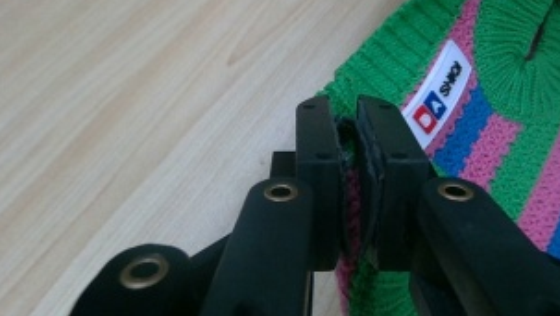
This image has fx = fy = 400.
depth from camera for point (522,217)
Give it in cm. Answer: 14.1 centimeters
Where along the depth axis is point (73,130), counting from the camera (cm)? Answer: 20.9 centimeters
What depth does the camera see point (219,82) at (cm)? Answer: 20.7 centimeters
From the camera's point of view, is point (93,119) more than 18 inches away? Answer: nope
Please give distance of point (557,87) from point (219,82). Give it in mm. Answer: 157 millimeters
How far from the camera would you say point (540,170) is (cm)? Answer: 15.0 centimeters
